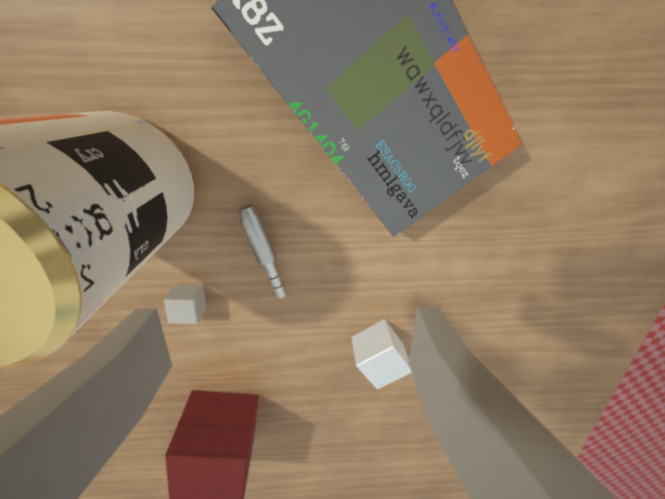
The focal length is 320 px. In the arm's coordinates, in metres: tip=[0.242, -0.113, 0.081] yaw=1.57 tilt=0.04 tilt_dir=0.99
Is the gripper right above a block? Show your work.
Block: at (185, 304)
Spot straight below the gripper: (302, 201)
Error right in the image ≈ -0.077 m
Error up in the image ≈ -0.061 m
Image right, in the arm's axes = (cos(yaw), sin(yaw)) = (cos(1.57), sin(1.57)) = (0.001, 1.000)
Image up, in the arm's axes = (-sin(yaw), cos(yaw)) = (-1.000, 0.001)
Move = error right · image right + error up · image up = -0.077 · (0.001, 1.000) + (-0.061) · (-1.000, 0.001) = (0.061, -0.077) m
Target = tip + move = (0.242, -0.113) + (0.061, -0.077) = (0.303, -0.190) m
Distance to move = √(0.061² + (-0.077)²) = 0.098 m
Lined up (within 0.02 m)? 0.098 ≥ 0.02, so no
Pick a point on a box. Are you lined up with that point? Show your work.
Box: at (381, 93)
Spot straight below the gripper: (302, 201)
Error right in the image ≈ 0.040 m
Error up in the image ≈ 0.060 m
Image right, in the arm's axes = (cos(yaw), sin(yaw)) = (cos(1.57), sin(1.57)) = (0.001, 1.000)
Image up, in the arm's axes = (-sin(yaw), cos(yaw)) = (-1.000, 0.001)
Move = error right · image right + error up · image up = 0.040 · (0.001, 1.000) + 0.060 · (-1.000, 0.001) = (-0.060, 0.040) m
Target = tip + move = (0.242, -0.113) + (-0.060, 0.040) = (0.182, -0.073) m
Distance to move = √((-0.060)² + 0.040²) = 0.072 m
Lined up (within 0.02 m)? 0.072 ≥ 0.02, so no
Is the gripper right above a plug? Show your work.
Plug: at (260, 245)
Spot straight below the gripper: (302, 201)
Error right in the image ≈ -0.026 m
Error up in the image ≈ -0.023 m
Image right, in the arm's axes = (cos(yaw), sin(yaw)) = (cos(1.57), sin(1.57)) = (0.001, 1.000)
Image up, in the arm's axes = (-sin(yaw), cos(yaw)) = (-1.000, 0.001)
Move = error right · image right + error up · image up = -0.026 · (0.001, 1.000) + (-0.023) · (-1.000, 0.001) = (0.023, -0.026) m
Target = tip + move = (0.242, -0.113) + (0.023, -0.026) = (0.265, -0.139) m
Distance to move = √(0.023² + (-0.026)²) = 0.035 m
Lined up (within 0.02 m)? 0.035 ≥ 0.02, so no
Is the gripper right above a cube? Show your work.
Cube: at (380, 355)
Spot straight below the gripper: (302, 201)
Error right in the image ≈ 0.050 m
Error up in the image ≈ -0.099 m
Image right, in the arm's axes = (cos(yaw), sin(yaw)) = (cos(1.57), sin(1.57)) = (0.001, 1.000)
Image up, in the arm's axes = (-sin(yaw), cos(yaw)) = (-1.000, 0.001)
Move = error right · image right + error up · image up = 0.050 · (0.001, 1.000) + (-0.099) · (-1.000, 0.001) = (0.099, 0.050) m
Target = tip + move = (0.242, -0.113) + (0.099, 0.050) = (0.341, -0.063) m
Distance to move = √(0.099² + 0.050²) = 0.111 m
Lined up (within 0.02 m)? 0.111 ≥ 0.02, so no
